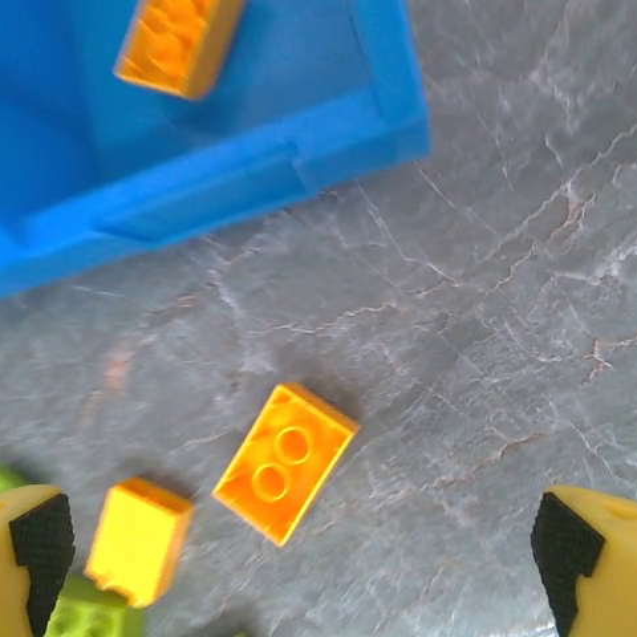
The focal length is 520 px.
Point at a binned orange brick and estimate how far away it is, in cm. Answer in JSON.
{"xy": [178, 40], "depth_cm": 20.6}
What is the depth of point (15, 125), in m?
0.190
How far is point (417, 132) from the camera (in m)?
0.156
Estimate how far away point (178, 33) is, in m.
0.207
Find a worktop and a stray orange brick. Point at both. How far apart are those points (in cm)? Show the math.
Worktop: pixel (507, 266), depth ≈ 19.0 cm
Stray orange brick: pixel (284, 462), depth ≈ 18.7 cm
Difference across the image ≈ 10.8 cm
Depth difference = 19.0 - 18.7 = 0.3 cm
Total distance = √(difference across the image² + depth difference²) = √(10.8² + 0.3²) = 10.8 cm
